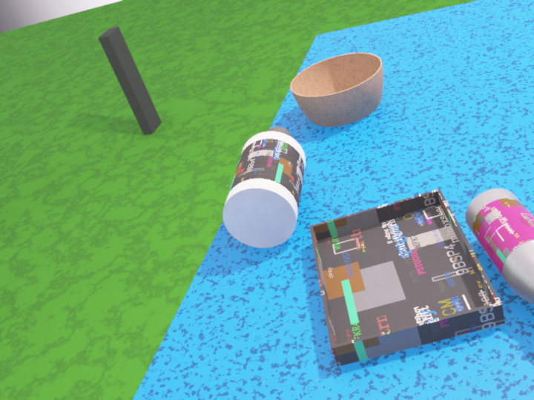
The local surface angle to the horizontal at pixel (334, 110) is 77 deg.
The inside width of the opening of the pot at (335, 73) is 10.9cm.
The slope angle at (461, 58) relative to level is 0 deg.
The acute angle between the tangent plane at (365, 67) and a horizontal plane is 79 deg.
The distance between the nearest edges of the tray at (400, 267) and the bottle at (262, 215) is 1.2cm.
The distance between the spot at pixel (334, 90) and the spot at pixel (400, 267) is 36.8cm.
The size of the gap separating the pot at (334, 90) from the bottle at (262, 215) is 6.4cm.
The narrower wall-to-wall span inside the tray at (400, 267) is 11.3cm.
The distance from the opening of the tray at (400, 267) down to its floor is 1.6cm.
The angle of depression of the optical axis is 31 deg.
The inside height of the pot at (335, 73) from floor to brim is 4.4cm.
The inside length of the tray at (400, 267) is 14.6cm.
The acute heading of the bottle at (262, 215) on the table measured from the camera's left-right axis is 82 deg.
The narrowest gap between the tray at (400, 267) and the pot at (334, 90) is 19.9cm.
